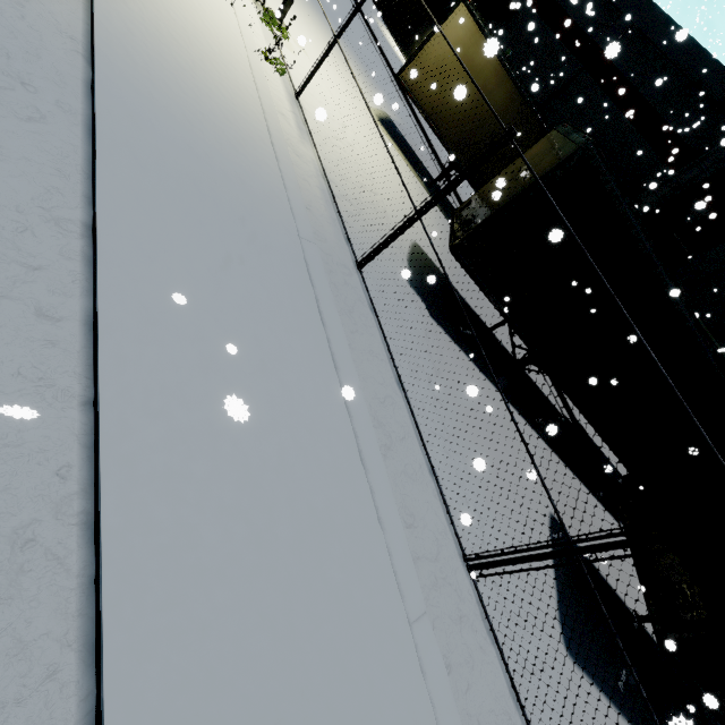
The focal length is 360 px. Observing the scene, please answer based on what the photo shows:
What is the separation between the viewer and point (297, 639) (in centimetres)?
276

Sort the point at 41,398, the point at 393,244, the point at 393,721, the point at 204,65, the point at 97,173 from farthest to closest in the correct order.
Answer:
the point at 393,244, the point at 204,65, the point at 97,173, the point at 393,721, the point at 41,398

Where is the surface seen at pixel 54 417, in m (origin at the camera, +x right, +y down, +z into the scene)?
(-2.08, 0.37, 2.45)

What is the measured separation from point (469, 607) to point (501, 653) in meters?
0.67

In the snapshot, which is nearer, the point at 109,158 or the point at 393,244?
the point at 109,158

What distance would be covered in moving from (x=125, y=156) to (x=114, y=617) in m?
4.09

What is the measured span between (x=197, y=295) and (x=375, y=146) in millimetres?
10420

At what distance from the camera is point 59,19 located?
13.8 feet

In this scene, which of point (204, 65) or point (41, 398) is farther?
point (204, 65)

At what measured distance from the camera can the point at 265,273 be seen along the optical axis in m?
4.48

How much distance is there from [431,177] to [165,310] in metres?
15.3

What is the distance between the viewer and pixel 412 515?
457 centimetres

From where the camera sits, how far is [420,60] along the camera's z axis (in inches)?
470

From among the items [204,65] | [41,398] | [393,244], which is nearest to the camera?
[41,398]

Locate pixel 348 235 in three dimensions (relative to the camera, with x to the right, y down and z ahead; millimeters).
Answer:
(-268, -2411, 6859)

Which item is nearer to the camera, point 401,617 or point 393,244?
point 401,617

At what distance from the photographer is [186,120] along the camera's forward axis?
4758 mm

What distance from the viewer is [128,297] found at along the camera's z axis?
307cm

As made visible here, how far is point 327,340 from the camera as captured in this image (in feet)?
15.5

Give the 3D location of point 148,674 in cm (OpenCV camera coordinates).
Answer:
(-123, 180, 209)

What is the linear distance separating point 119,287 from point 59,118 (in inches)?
81.4

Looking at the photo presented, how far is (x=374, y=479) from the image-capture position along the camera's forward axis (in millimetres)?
4098

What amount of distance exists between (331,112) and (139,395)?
985 cm
